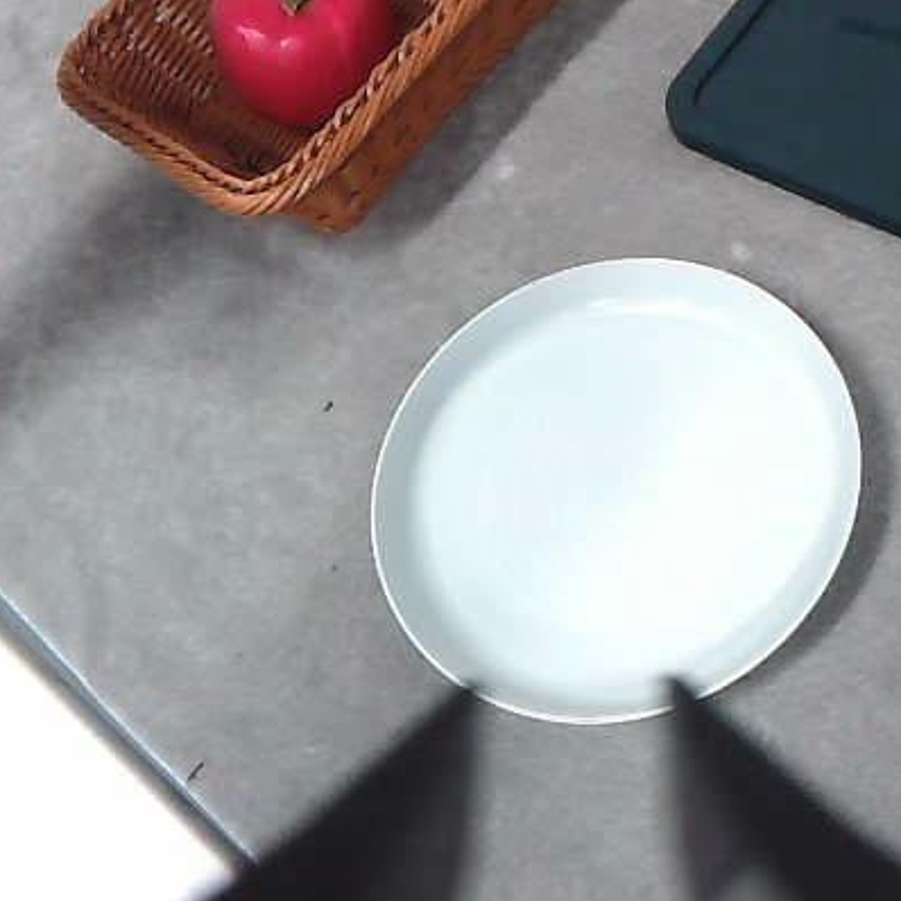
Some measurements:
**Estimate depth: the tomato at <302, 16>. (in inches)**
Maybe 18.0 inches.

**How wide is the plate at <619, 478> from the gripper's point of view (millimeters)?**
184 millimeters, roughly.

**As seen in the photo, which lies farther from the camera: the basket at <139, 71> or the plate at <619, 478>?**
I'd go with the basket.

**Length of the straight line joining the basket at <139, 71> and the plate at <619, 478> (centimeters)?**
Estimated: 33.9 centimeters.

